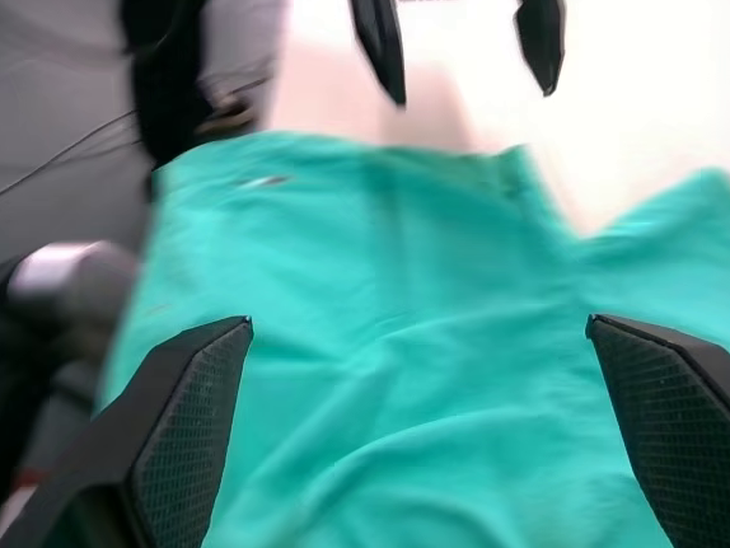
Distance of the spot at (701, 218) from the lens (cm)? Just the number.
29.7
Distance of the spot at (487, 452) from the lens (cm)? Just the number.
20.0
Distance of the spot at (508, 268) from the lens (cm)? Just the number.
25.9
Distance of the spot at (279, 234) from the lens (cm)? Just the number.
25.9
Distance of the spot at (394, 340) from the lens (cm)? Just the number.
22.6
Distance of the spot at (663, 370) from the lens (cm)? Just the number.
7.7
